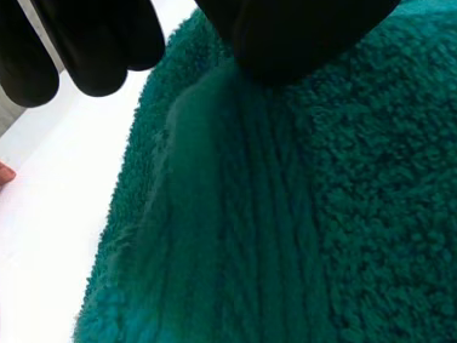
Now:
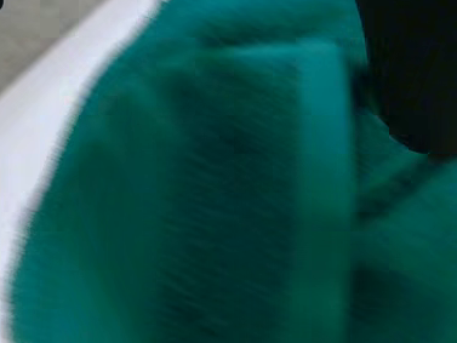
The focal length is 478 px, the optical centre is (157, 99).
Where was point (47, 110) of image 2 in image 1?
[95, 109]
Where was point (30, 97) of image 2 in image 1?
[73, 95]
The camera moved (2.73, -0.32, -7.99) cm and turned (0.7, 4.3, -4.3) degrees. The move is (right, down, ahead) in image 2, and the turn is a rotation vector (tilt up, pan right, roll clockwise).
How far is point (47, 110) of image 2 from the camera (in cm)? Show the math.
Match in image 1: (95, 109)
Lens distortion: small
Without the rotation = (95, 109) rotated by (-0.7, -4.3, 4.3) degrees = (57, 109)
Shift in x = 57 − 47 = 10 px
Pixels from centre = 57 − 157 = -100 px
Depth = (focal length × move right − pixels from centre × move ahead) / shift = (478 × 2.73 − (-100) × (-7.99)) / 10 = (1304.94 − 799) / 10 = 505.94 / 10 = 50.6 cm
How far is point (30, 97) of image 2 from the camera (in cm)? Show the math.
Match in image 1: (73, 95)
Lens distortion: small
Without the rotation = (73, 95) rotated by (-0.7, -4.3, 4.3) degrees = (36, 93)
Shift in x = 36 − 30 = 6 px, too small to triangulate
Estimated depth ≈ 58.5 cm
